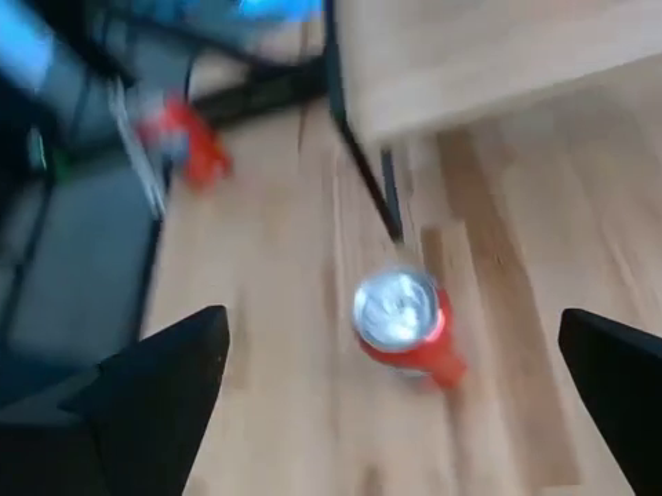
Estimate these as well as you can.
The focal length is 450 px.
Is the red-and-white can at 402,312 still farther away than 0.22 m along the line the tool tip is pointing? Reply YES or NO.
NO
